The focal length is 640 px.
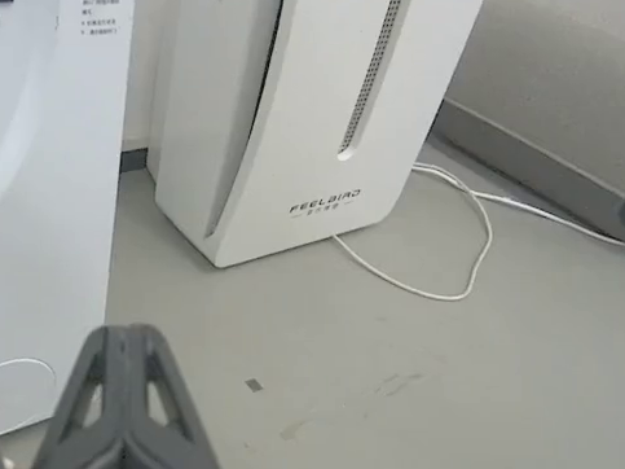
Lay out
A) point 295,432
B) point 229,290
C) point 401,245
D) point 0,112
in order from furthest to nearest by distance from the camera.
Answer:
point 401,245 → point 229,290 → point 295,432 → point 0,112

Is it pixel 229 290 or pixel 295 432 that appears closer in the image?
pixel 295 432

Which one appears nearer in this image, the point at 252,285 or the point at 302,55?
the point at 302,55

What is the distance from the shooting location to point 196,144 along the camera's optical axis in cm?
95.3

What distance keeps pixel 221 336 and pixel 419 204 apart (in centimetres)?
58.3

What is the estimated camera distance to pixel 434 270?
3.751ft

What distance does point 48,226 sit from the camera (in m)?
0.490

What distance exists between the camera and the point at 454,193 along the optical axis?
1.390 meters

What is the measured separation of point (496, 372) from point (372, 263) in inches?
10.41

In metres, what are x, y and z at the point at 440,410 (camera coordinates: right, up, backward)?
(0.164, -0.231, -0.875)

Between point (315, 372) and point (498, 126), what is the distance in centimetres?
80.0

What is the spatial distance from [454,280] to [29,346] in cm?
76.6

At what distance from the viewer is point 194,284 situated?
3.137 ft

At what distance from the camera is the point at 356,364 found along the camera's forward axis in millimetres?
904

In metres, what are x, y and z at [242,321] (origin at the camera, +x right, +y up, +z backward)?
(-0.099, -0.126, -0.915)

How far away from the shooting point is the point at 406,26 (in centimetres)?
88.4

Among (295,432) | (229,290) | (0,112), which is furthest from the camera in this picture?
(229,290)

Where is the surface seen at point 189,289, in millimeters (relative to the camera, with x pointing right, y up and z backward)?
(-182, -82, -942)

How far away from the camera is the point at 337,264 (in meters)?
1.089

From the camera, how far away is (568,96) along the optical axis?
4.419ft

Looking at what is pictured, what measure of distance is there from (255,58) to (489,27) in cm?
74.8

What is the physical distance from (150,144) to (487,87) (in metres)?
0.719

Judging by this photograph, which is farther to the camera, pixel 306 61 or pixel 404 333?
pixel 404 333
